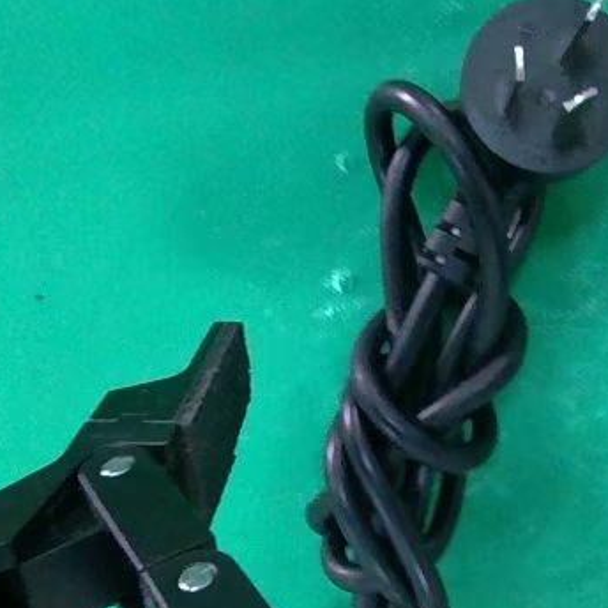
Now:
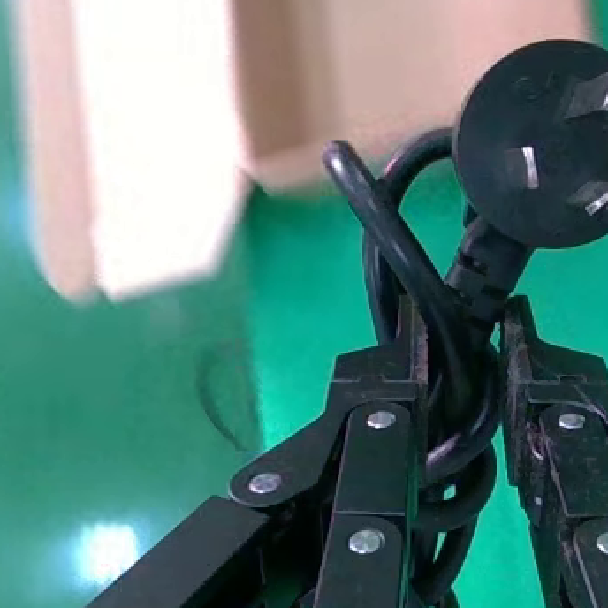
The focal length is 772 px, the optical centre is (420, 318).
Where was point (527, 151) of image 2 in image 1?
moved
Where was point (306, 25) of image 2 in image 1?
out of view
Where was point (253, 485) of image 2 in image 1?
on the gripper
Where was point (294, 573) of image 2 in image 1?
on the gripper
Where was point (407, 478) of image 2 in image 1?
on the gripper
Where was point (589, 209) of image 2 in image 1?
moved
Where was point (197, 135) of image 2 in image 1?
out of view
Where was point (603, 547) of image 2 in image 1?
on the gripper
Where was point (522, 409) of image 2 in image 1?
on the gripper
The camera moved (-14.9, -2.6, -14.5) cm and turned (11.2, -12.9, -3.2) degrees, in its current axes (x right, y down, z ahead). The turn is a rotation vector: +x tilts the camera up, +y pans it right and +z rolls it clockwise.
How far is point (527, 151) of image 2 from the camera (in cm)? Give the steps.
Same point in image 1: it moved, so can't triangulate
Depth: about 13.8 cm
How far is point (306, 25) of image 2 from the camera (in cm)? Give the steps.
Same point in image 1: out of view, so can't triangulate
Depth: about 44.0 cm
